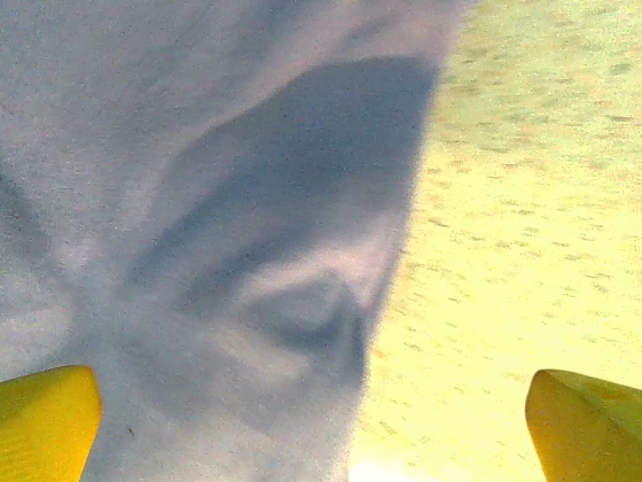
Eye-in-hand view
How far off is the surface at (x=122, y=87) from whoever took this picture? It's 0.136 m away.
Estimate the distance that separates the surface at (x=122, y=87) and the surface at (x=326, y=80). My estimate is 0.065 m.
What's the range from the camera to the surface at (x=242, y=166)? That's 0.141 m.
